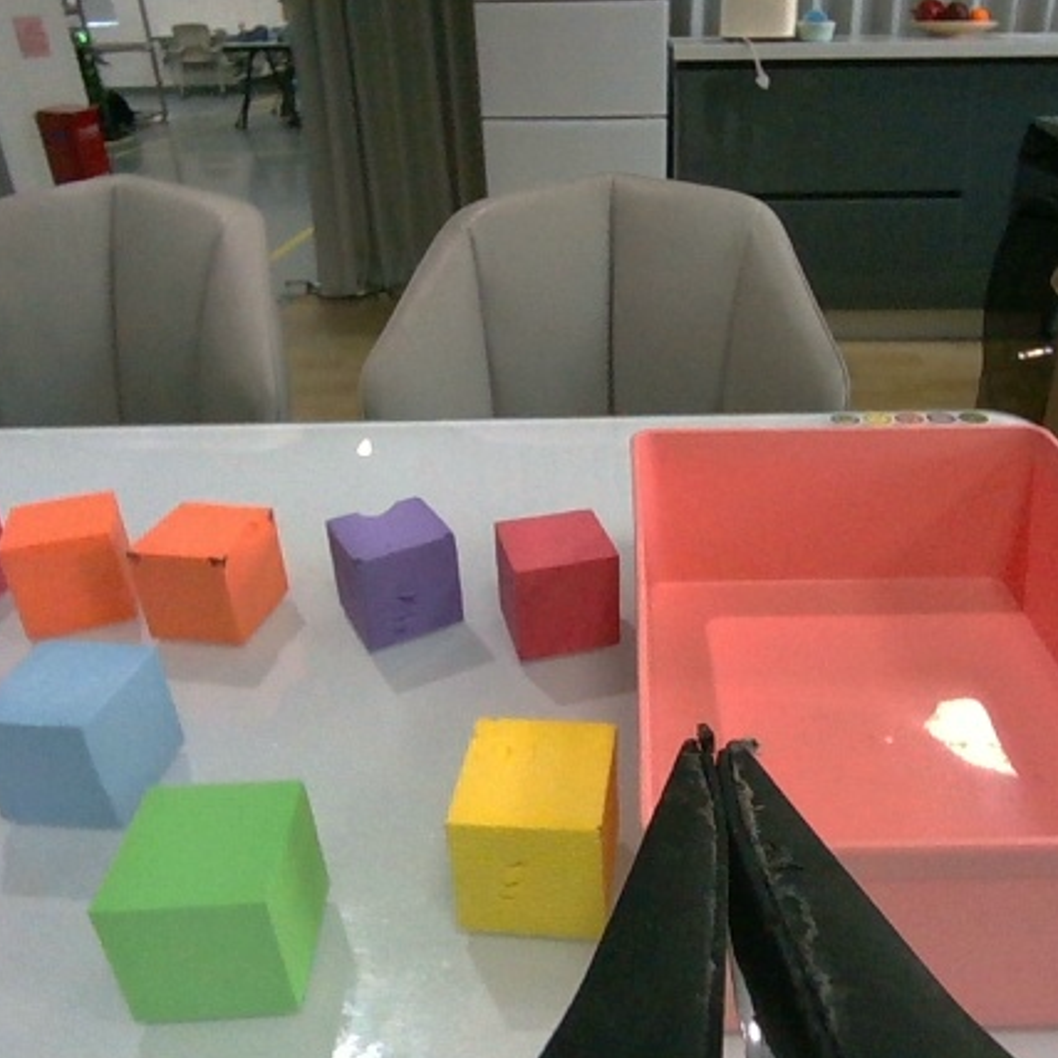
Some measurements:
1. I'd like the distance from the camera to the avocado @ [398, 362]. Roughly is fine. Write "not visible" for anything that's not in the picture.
not visible
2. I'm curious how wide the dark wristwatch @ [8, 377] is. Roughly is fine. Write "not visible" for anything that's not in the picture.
not visible
3. Give the pixel coordinates of a yellow cube. Write "not visible" for anything that's not in the picture.
[538, 828]
